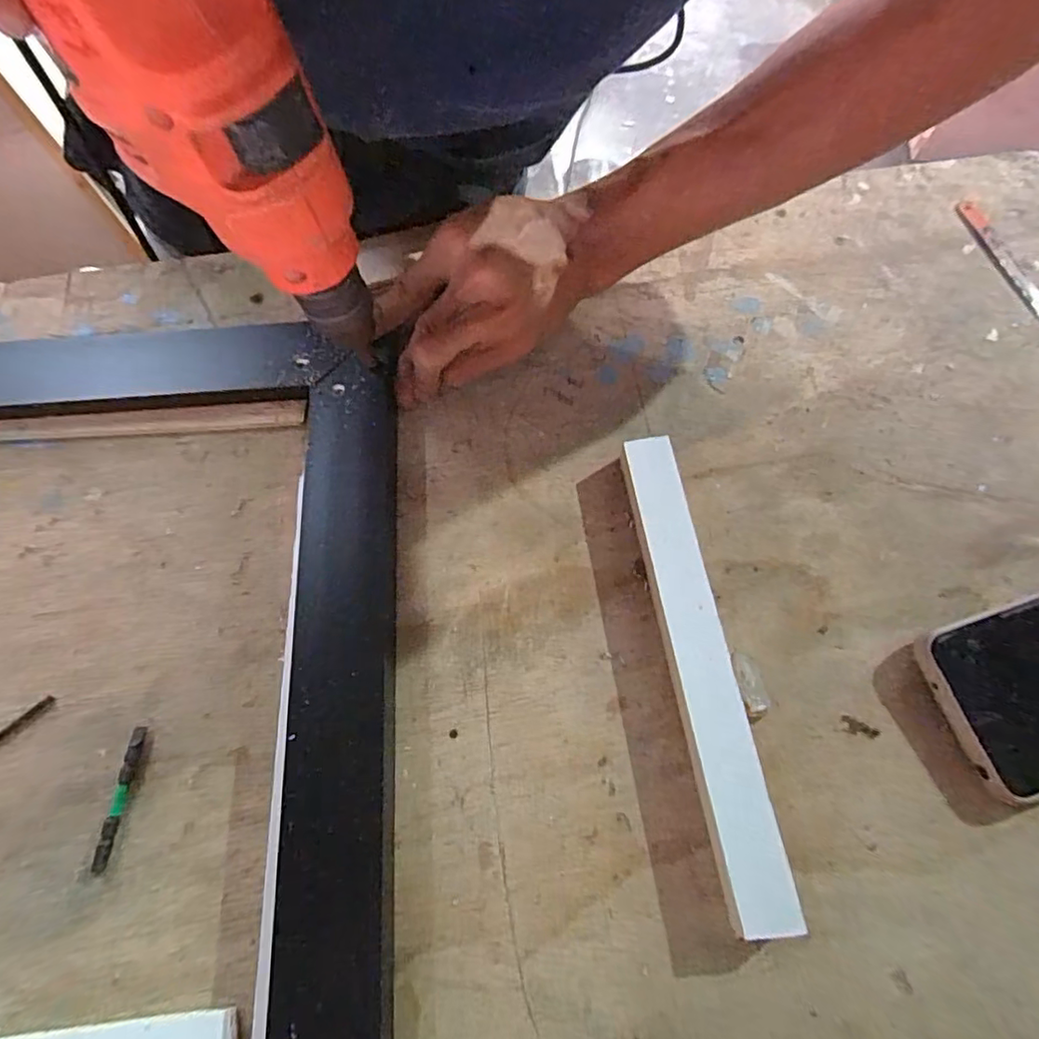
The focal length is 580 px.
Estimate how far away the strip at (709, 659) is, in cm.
27.7
